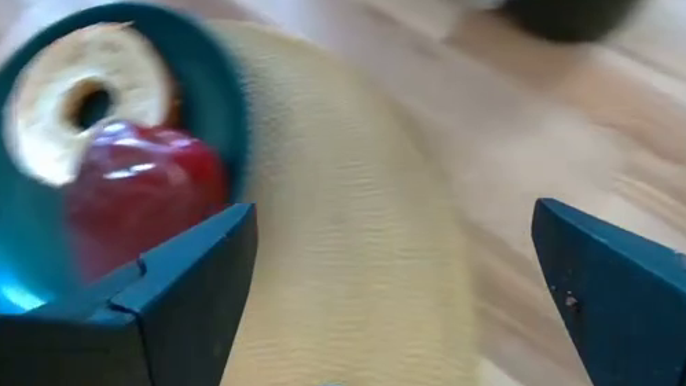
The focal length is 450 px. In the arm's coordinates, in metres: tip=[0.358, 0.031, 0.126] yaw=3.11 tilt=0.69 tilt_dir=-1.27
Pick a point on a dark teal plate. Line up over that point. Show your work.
Dark teal plate: pixel (4, 212)
Going straight down, the gripper lands at: (440, 251)
Offset right in the image ~ -0.261 m
Offset up in the image ~ 0.023 m
Image right, in the arm's axes = (cos(yaw), sin(yaw)) = (cos(3.11), sin(3.11)) = (-1.000, 0.032)
Image up, in the arm's axes = (-sin(yaw), cos(yaw)) = (-0.032, -1.000)
Move = offset right * image right + offset up * image up = -0.261 * (-1.000, 0.032) + 0.023 * (-0.032, -1.000) = (0.260, -0.031) m
Target = tip + move = (0.358, 0.031) + (0.260, -0.031) = (0.618, 0.000) m
Length of the move = sqrt(0.260**2 + (-0.031)**2) = 0.262 m
Lined up already (within 0.02 m)? 0.262 >= 0.02, so no
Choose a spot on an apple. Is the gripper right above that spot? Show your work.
Apple: pixel (145, 190)
Going straight down, the gripper lands at: (440, 251)
Offset right in the image ~ -0.122 m
Offset up in the image ~ 0.023 m
Image right, in the arm's axes = (cos(yaw), sin(yaw)) = (cos(3.11), sin(3.11)) = (-1.000, 0.032)
Image up, in the arm's axes = (-sin(yaw), cos(yaw)) = (-0.032, -1.000)
Move = offset right * image right + offset up * image up = -0.122 * (-1.000, 0.032) + 0.023 * (-0.032, -1.000) = (0.121, -0.027) m
Target = tip + move = (0.358, 0.031) + (0.121, -0.027) = (0.479, 0.004) m
Length of the move = sqrt(0.121**2 + (-0.027)**2) = 0.124 m
Lined up (within 0.02 m)? 0.124 >= 0.02, so no
